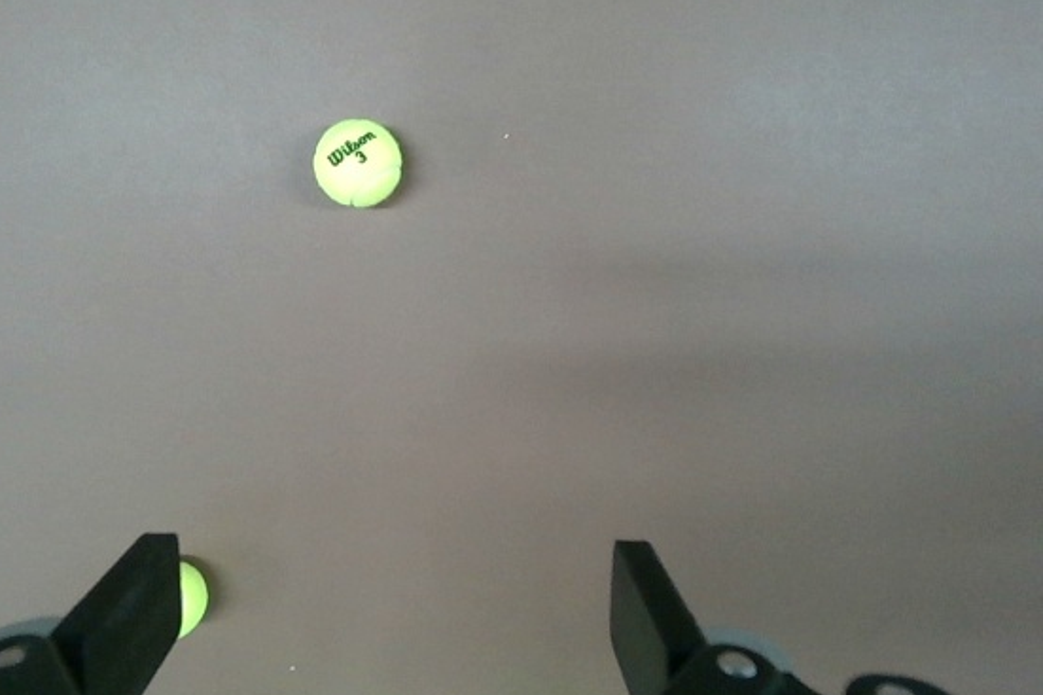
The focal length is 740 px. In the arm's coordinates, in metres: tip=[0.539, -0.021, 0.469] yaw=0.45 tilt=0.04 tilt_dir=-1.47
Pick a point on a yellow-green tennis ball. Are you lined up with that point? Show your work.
Yellow-green tennis ball: pixel (358, 161)
Going straight down, the gripper lands at: (439, 305)
Offset right in the image ≈ -0.057 m
Offset up in the image ≈ 0.119 m
Image right, in the arm's axes = (cos(yaw), sin(yaw)) = (cos(0.45), sin(0.45)) = (0.900, 0.435)
Image up, in the arm's axes = (-sin(yaw), cos(yaw)) = (-0.435, 0.900)
Move = offset right · image right + offset up · image up = -0.057 · (0.900, 0.435) + 0.119 · (-0.435, 0.900) = (-0.103, 0.082) m
Target = tip + move = (0.539, -0.021) + (-0.103, 0.082) = (0.436, 0.061) m
Length of the move = √((-0.103)² + 0.082²) = 0.132 m
Lined up (within 0.02 m)? 0.132 ≥ 0.02, so no
